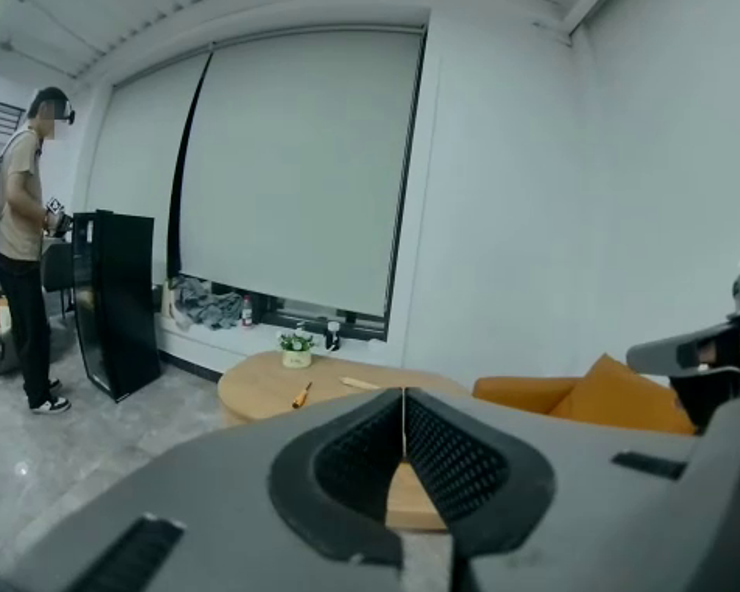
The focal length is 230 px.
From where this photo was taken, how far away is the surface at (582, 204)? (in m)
The surface at (582, 204) sits about 0.883 metres away.
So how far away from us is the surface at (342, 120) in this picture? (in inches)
Maybe 45.3 inches.
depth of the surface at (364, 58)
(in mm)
The camera is 1023 millimetres from the surface at (364, 58).
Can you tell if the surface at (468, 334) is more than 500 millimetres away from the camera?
yep
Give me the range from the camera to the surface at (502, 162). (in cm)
Depth: 93.8 centimetres.
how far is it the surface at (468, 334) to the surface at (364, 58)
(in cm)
~176.8 centimetres
